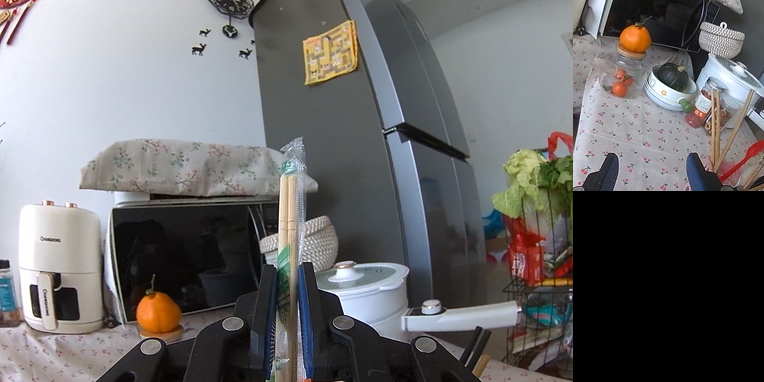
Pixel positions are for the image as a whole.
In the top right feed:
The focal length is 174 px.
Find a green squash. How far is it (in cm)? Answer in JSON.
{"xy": [671, 83], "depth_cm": 49.3}
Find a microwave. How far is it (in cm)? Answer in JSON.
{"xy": [655, 4], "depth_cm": 48.3}
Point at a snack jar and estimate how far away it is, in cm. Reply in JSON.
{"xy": [703, 106], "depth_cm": 46.5}
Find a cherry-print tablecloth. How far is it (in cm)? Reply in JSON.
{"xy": [636, 126], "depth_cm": 41.9}
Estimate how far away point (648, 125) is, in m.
0.439
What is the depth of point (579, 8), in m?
0.438
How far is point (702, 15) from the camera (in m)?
0.578
